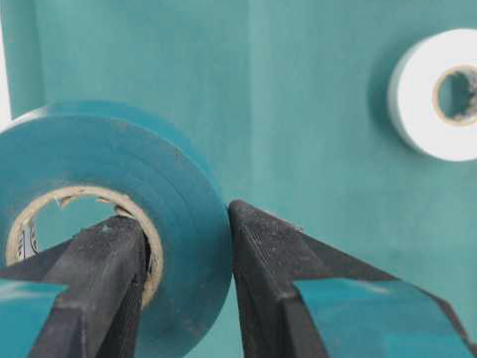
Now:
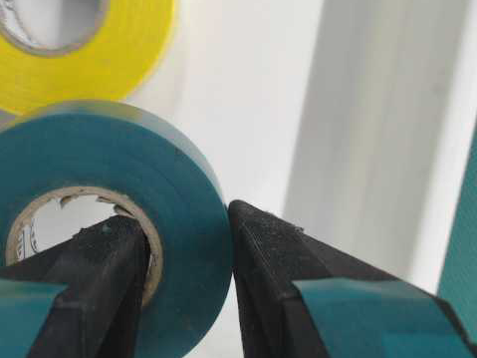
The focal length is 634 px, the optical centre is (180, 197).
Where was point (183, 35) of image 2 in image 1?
out of view
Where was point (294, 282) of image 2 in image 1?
on the gripper
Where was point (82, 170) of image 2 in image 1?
moved
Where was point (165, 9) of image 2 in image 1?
out of view
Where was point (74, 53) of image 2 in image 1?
out of view
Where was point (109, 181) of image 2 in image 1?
moved
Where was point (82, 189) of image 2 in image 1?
moved
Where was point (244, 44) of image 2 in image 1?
out of view
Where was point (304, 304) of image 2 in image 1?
on the gripper
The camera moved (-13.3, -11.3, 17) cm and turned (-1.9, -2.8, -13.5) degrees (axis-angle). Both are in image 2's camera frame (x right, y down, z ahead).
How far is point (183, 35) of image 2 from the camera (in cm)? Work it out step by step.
In image 1: out of view, so can't triangulate
Depth by eye ≈ 20.8 cm
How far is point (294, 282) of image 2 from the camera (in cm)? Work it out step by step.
In image 1: it moves with the camera, so can't triangulate
Depth by eye ≈ 10.3 cm
